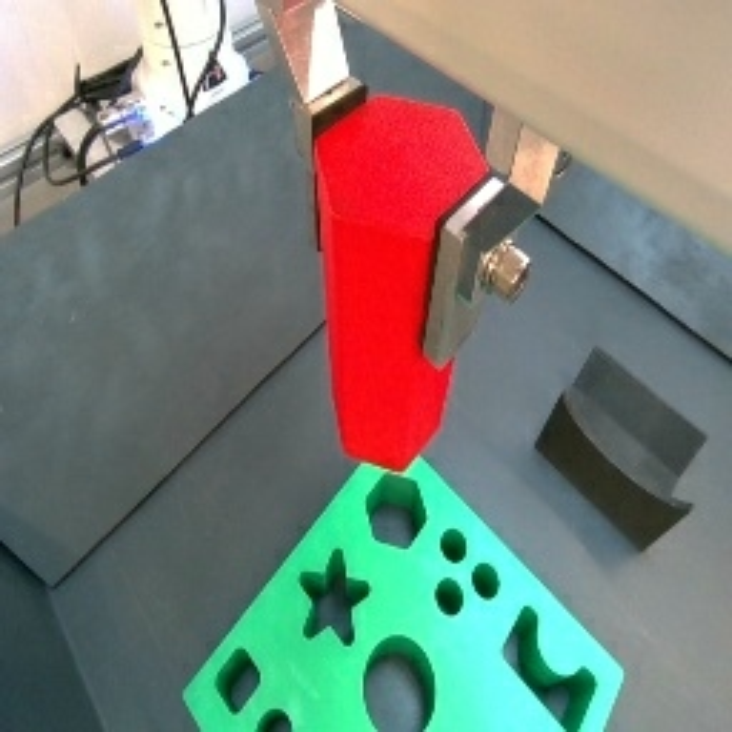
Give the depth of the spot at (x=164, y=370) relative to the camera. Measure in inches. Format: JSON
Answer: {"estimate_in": 16.8}
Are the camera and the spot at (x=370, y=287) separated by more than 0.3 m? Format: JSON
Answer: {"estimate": false}
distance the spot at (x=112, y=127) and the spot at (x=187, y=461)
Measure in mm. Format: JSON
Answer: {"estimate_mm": 374}
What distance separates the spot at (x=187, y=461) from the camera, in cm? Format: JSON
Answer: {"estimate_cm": 44.7}
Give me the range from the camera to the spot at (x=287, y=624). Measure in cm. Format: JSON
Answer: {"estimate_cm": 33.3}
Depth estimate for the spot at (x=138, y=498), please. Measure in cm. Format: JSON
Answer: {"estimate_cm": 41.9}
